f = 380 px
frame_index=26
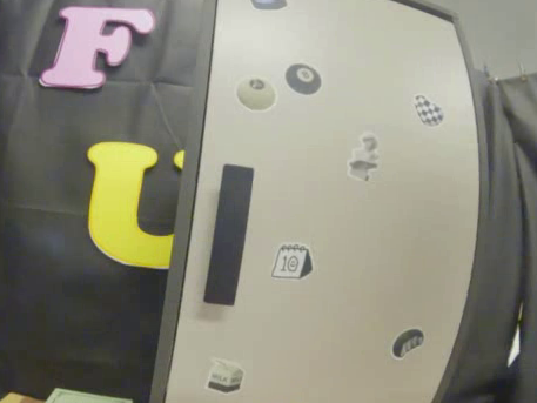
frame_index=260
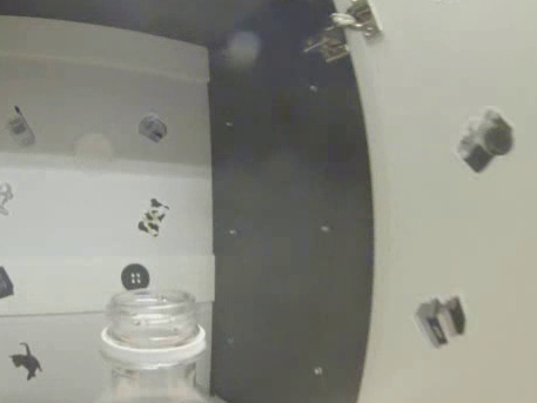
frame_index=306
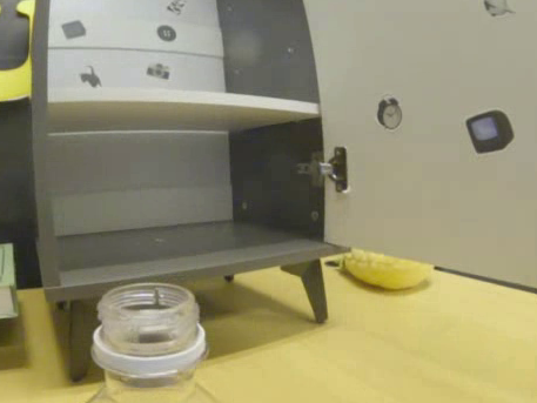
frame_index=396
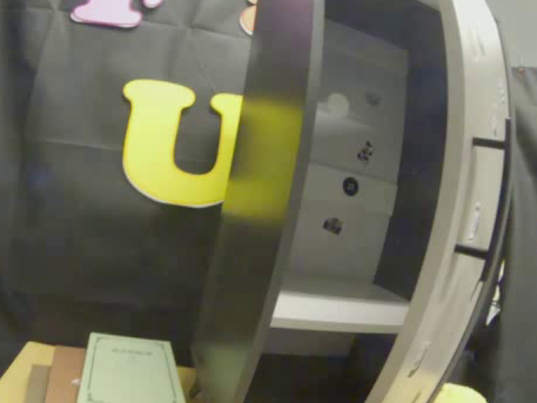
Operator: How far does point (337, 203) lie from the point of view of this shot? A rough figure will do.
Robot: Approximately 808 millimetres.
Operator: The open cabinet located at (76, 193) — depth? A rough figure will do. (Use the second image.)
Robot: Approximately 428 millimetres.
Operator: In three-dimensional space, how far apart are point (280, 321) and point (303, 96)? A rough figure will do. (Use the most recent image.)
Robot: Approximately 315 millimetres.
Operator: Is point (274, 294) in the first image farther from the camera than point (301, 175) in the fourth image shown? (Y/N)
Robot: N.
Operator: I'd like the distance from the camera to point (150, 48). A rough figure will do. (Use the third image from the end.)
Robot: Approximately 530 millimetres.
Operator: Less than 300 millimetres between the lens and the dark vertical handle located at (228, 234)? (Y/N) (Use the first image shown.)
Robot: N.
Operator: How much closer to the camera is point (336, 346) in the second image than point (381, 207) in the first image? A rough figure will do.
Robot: 71 millimetres.
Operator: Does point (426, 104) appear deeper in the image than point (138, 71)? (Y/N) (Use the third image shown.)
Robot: N.
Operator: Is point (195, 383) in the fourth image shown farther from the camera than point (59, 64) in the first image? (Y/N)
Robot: N.
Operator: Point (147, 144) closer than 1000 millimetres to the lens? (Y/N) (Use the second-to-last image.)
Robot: Y.
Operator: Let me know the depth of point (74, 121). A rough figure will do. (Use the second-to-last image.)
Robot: Approximately 443 millimetres.
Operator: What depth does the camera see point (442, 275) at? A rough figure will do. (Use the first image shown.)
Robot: Approximately 433 millimetres.
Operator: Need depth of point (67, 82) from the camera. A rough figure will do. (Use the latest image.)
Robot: Approximately 773 millimetres.
